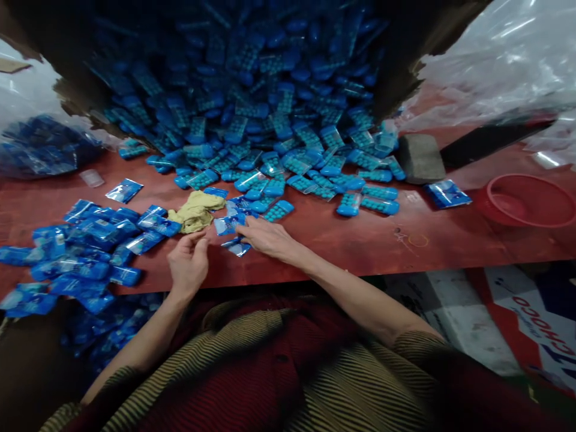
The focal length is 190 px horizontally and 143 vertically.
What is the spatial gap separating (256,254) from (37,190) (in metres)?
0.56

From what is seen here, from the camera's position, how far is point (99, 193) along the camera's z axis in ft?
1.18

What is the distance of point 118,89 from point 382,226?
2.074 ft

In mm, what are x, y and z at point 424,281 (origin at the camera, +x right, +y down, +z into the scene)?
(522, 343, 878)

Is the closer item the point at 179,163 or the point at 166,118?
the point at 166,118

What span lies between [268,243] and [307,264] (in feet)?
0.23

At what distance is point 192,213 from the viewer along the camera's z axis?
34.3 cm

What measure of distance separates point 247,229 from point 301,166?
220mm

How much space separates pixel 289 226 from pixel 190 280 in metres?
0.22

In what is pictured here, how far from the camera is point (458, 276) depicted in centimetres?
89.5

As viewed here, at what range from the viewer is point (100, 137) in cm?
38.6

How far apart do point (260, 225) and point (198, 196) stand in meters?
0.17

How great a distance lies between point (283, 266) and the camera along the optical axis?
0.35m

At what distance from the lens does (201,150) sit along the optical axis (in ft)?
1.22

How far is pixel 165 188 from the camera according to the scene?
390mm

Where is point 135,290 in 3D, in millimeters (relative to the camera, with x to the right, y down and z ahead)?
(-275, 181, 292)

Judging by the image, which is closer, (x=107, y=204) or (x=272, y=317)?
(x=272, y=317)

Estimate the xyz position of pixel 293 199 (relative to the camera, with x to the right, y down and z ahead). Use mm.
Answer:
(9, -47, 420)

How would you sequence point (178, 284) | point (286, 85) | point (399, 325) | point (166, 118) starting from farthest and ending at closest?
1. point (286, 85)
2. point (166, 118)
3. point (399, 325)
4. point (178, 284)

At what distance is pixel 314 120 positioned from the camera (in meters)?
0.47

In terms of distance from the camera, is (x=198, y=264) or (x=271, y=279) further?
(x=271, y=279)

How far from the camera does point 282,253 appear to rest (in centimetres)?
29.3

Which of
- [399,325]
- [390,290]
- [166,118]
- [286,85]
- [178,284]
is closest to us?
[178,284]
